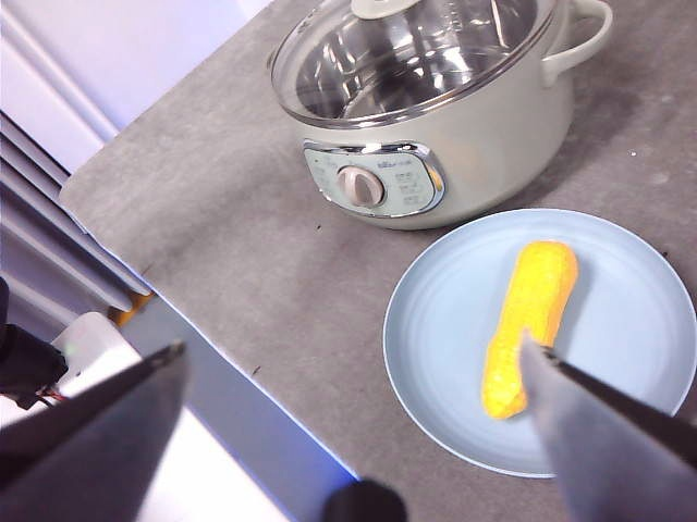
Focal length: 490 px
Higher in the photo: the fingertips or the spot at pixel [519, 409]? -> The fingertips are higher in the photo.
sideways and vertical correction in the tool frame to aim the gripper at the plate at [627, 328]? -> Shift 17.9 cm right and 8.8 cm down.
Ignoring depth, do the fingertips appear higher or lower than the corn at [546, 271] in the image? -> The fingertips are lower in the image.
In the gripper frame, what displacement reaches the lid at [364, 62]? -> In the end effector's own frame, reaching the lid at [364, 62] takes a move of 0.8 cm right, 7.8 cm up and 41.0 cm forward.
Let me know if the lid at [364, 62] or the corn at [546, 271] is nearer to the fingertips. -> The corn.
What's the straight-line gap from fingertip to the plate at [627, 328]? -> About 26.3 cm from the plate at [627, 328].
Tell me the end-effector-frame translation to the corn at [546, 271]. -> It's 12.7 cm right, 5.5 cm down and 19.0 cm forward in the gripper's frame.
